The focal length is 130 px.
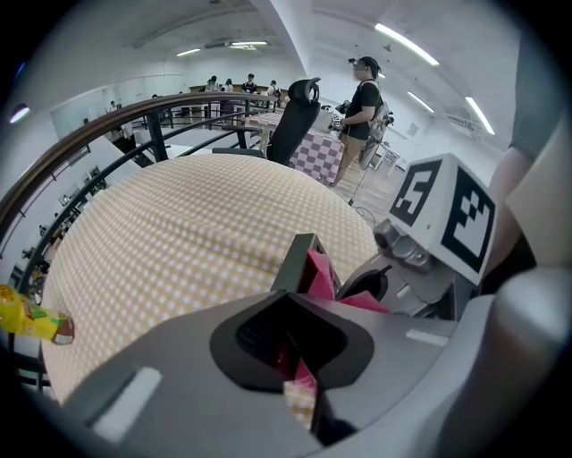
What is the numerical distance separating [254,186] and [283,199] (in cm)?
10.1

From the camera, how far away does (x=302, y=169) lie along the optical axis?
1450 millimetres

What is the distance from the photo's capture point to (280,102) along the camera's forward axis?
250.5 centimetres

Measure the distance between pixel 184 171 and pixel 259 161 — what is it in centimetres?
28.7

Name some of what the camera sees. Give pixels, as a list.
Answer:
- yellow bottle [31, 321]

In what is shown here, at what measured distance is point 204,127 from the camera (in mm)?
3004

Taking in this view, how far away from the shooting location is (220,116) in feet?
3.339

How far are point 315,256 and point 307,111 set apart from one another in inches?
34.74

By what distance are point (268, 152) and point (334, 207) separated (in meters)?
0.907

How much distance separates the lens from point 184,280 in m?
0.202

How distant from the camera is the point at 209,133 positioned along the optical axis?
290.6 centimetres

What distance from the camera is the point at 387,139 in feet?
12.344

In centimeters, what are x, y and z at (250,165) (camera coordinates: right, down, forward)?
(-13.7, -23.4, 48.1)

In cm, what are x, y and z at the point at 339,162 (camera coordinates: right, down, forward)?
(56.2, -67.9, 130.4)

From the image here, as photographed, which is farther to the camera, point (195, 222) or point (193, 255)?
point (195, 222)

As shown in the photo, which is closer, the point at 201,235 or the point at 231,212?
the point at 201,235

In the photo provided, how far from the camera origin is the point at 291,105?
2.580ft

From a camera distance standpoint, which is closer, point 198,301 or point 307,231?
point 198,301
